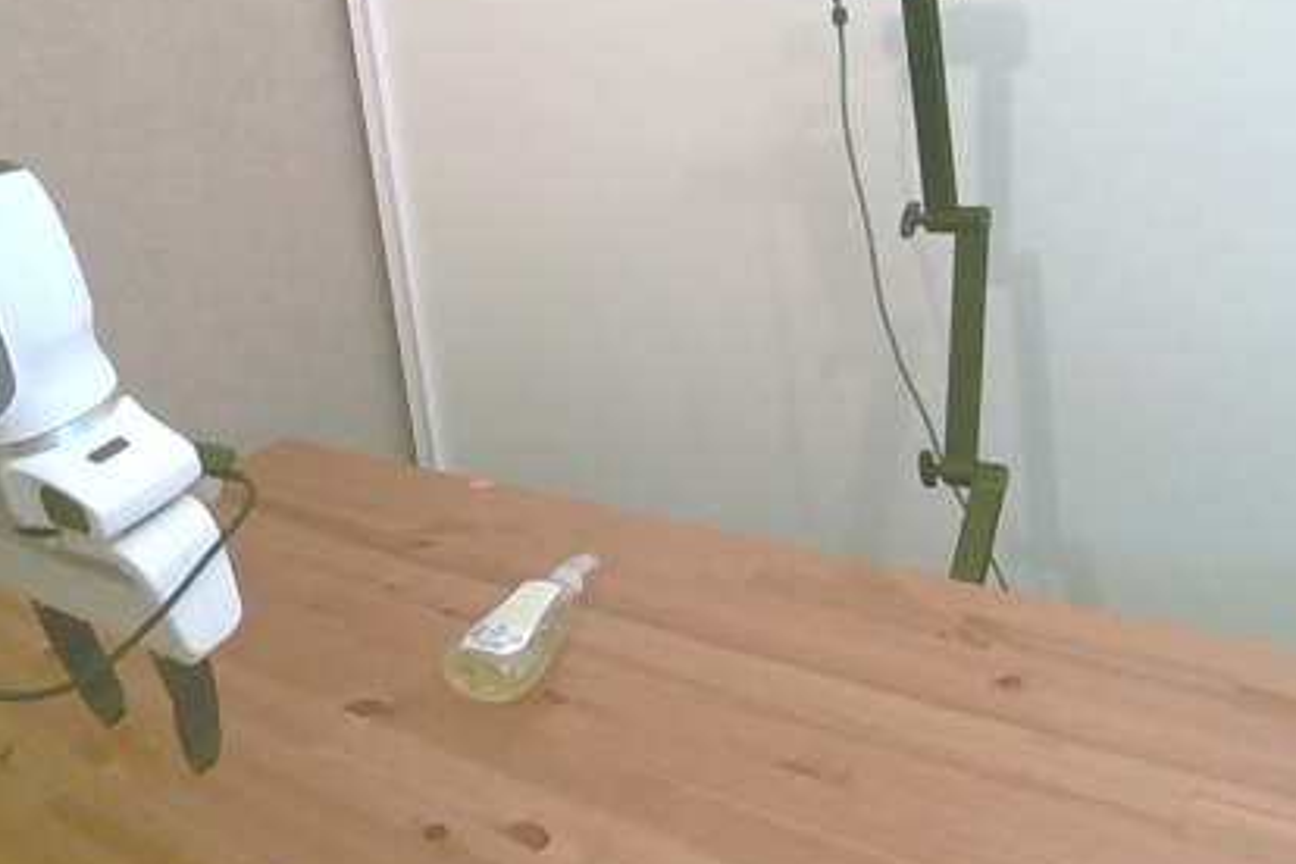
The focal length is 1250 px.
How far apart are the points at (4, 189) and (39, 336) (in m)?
0.072
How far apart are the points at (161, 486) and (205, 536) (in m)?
0.035
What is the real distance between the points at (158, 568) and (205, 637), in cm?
4.6
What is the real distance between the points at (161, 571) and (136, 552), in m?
0.015
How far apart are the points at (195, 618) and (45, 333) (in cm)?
15.7
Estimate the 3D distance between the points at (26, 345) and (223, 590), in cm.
15.5
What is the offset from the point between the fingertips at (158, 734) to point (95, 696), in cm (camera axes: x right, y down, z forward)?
-4.0, -1.8, 1.3
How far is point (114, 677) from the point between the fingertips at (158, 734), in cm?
4.6
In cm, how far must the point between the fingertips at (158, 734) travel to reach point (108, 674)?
4.9
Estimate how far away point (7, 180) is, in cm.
59.2
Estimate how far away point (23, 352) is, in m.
0.595
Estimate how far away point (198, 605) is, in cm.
61.3
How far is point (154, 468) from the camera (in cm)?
60.8
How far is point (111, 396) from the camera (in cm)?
63.8
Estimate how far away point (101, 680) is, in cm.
73.7
